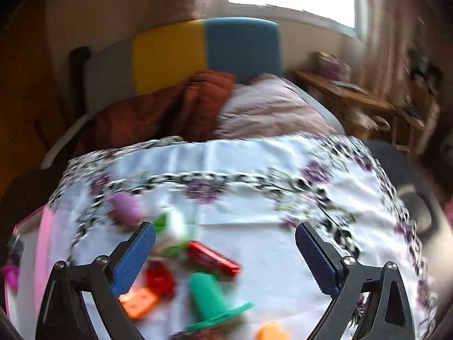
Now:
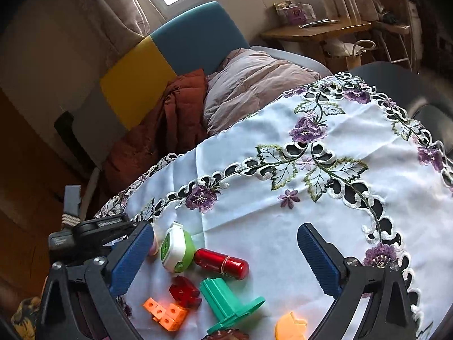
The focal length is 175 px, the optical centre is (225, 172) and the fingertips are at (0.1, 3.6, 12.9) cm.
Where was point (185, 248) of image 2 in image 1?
[180, 235]
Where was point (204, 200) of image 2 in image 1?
[205, 194]
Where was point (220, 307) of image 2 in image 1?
[210, 305]
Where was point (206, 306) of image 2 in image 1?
[183, 300]
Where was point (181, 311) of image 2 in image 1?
[152, 299]
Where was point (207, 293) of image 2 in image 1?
[198, 286]
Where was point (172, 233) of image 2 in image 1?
[171, 217]
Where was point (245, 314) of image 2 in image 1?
[232, 317]
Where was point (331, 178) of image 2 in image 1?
[326, 219]
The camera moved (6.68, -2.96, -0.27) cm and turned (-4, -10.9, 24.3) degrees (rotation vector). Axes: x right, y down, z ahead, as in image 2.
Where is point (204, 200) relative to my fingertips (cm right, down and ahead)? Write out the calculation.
Same point in image 1: (205, 194)
Lens distortion: small
Without the rotation = (205, 194) rotated by (4, 10.9, -24.3) degrees = (246, 181)
Shift in x = 246 - 204 = 42 px
Pixels from centre = 246 - 225 = 21 px
Depth = (focal length * move right - pixels from centre * move ahead) / shift = (175 * 6.68 - 21 * (-0.27)) / 42 = (1169 - (-5.67)) / 42 = 1174.67 / 42 = 28.0 cm
Right of the camera = (x - centre x) * depth / focal length = (204 - 225) * 28.0 / 175 = -3.4 cm
Down from the camera = (y - centre y) * depth / focal length = (200 - 172) * 28.0 / 175 = 4.5 cm
Offset = (right, down, depth) - fingertips = (-3.4, 4.5, 28.0) - (0.1, 3.6, 12.9) = (-3.5, 0.9, 15.1) cm
Between the fingers? no
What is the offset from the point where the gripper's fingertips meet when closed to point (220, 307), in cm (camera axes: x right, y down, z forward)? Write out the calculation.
Same point in image 1: (210, 305)
Lens distortion: too large to triangulate
Depth by eye: about 13.7 cm
Right of the camera: about -0.5 cm
Down from the camera: about 13.5 cm
Offset = (right, down, depth) - fingertips = (-0.5, 13.5, 13.7) - (0.1, 3.6, 12.9) = (-0.6, 9.9, 0.8) cm
Between the fingers? no
